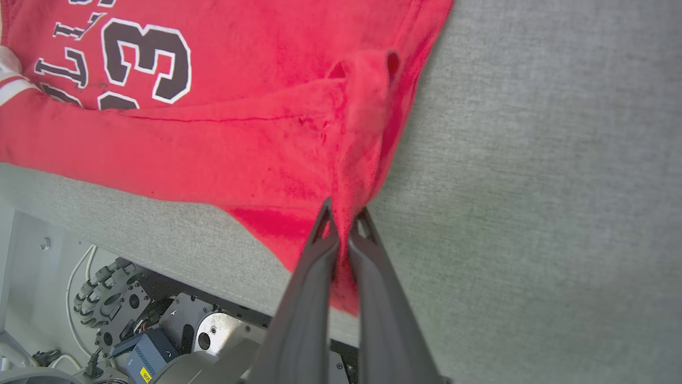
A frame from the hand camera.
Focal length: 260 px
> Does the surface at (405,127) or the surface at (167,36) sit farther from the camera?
I think the surface at (167,36).
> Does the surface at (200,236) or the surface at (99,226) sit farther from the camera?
I think the surface at (99,226).
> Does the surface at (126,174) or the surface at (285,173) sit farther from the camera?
I think the surface at (126,174).
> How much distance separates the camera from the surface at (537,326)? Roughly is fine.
About 0.11 metres from the camera.
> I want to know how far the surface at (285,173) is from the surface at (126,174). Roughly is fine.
Close to 0.12 metres.
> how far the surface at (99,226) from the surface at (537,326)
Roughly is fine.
Around 0.30 metres.
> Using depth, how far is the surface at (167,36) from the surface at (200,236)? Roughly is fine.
I'd say 0.13 metres.
